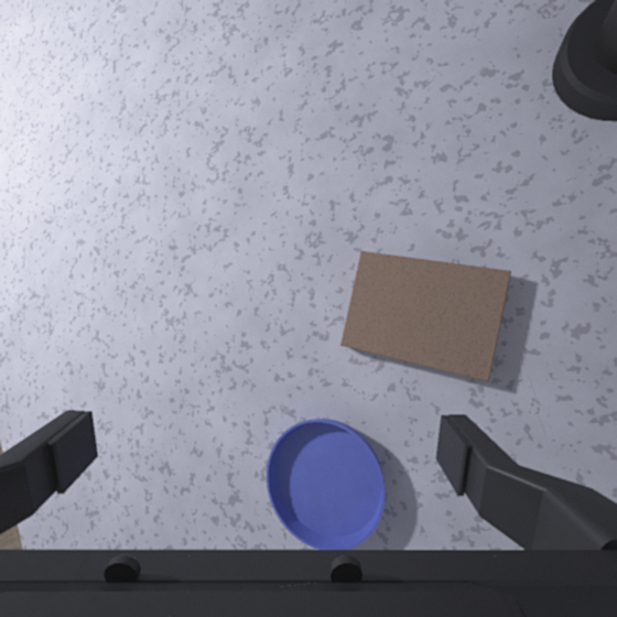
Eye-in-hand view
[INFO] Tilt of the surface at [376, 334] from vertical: 90°
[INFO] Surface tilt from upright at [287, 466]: 90°
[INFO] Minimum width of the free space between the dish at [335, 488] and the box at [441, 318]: 60mm
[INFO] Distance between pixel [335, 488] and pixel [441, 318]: 162mm
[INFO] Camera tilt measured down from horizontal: 69°
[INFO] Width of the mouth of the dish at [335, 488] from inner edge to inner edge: 95mm
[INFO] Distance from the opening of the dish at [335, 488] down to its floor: 13mm
